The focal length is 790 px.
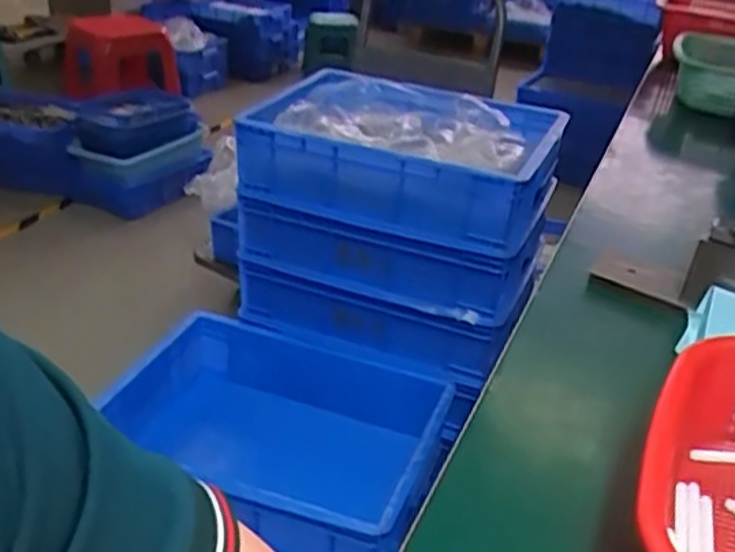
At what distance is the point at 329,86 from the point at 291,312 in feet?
1.262

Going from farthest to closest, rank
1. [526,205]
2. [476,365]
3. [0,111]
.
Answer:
[0,111]
[476,365]
[526,205]

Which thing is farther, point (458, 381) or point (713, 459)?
point (458, 381)

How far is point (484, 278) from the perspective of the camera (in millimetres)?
1012

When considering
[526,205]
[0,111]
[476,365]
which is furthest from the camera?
[0,111]

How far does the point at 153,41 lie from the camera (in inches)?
103.58

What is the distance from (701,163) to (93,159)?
180.1 cm

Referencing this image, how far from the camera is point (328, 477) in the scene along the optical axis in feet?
3.870

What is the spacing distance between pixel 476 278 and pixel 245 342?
0.374 m

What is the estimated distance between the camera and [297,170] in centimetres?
105.1

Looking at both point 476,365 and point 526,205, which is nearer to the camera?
point 526,205

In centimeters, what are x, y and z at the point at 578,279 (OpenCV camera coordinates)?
(18.2, 0.3, 67.9)

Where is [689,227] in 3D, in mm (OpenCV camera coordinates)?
(305, -46, 746)

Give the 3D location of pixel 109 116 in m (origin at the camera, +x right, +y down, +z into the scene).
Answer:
(-0.771, -0.476, 2.354)

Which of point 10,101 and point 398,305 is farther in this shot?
point 10,101

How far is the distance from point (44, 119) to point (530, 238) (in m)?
1.840

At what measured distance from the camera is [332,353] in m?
1.144

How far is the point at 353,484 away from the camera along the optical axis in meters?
1.161

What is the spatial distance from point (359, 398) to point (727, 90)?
0.643 metres

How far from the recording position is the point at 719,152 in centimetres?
97.2

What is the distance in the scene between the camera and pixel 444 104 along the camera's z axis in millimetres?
1170

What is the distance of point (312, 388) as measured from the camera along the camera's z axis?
1.173 m

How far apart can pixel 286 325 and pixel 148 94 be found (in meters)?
1.587
